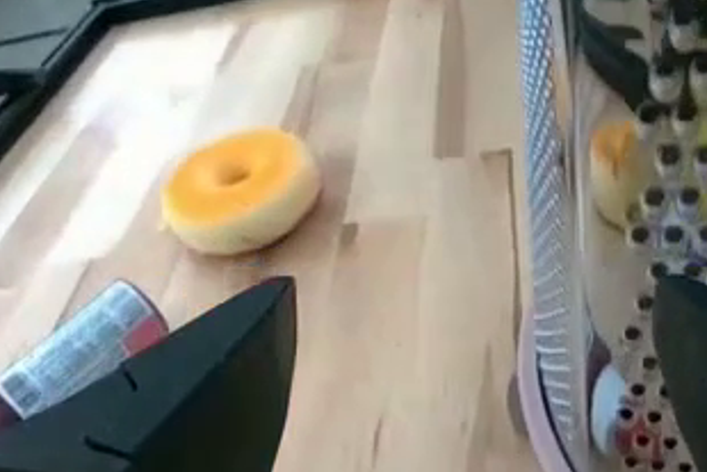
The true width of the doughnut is eight centimetres.
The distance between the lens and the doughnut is thirty-seven centimetres.
